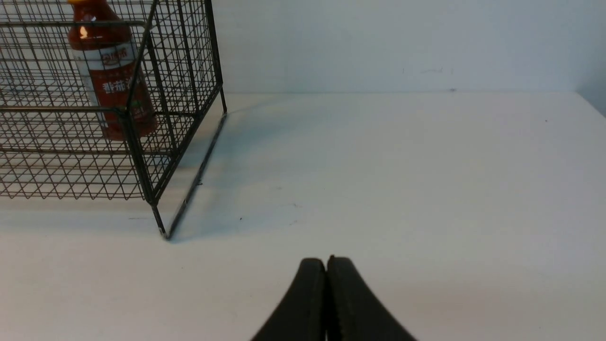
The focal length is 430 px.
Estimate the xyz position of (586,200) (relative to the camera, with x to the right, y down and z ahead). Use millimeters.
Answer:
(240, 22, 364)

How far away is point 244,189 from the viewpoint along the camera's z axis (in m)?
0.374

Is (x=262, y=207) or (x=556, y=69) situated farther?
(x=556, y=69)

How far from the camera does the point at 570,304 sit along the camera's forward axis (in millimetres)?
286

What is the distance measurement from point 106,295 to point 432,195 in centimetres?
26.3

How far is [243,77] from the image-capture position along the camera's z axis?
1.750ft

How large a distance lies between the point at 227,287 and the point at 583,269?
253 mm

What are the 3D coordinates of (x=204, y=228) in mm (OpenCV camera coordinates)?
(-77, 42, 336)

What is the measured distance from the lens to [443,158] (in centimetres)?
40.9

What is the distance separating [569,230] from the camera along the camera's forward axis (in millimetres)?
337

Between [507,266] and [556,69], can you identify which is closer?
[507,266]

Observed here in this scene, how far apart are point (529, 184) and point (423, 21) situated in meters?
0.214

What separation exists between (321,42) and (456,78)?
16.6cm

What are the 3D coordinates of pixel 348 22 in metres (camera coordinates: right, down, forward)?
(0.051, -0.171, 0.484)

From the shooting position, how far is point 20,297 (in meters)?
0.282

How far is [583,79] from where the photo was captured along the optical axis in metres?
0.507

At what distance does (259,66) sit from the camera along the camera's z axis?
0.522 m

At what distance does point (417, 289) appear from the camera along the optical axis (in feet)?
0.958

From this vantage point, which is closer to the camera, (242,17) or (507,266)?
(507,266)

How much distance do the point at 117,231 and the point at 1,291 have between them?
3.22 inches

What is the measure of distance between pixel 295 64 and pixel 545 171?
0.953 ft
